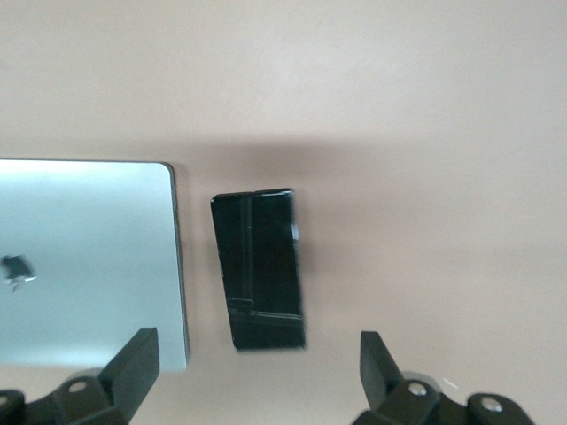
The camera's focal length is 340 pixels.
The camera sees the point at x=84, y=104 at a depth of 0.285 m.
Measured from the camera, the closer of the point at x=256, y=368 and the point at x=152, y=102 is the point at x=152, y=102.
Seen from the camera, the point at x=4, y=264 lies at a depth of 0.319 m.
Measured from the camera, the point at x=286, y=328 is 0.323 m away.
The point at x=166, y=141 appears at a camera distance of 0.290 m.
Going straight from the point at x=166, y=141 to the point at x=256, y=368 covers 0.239 m.
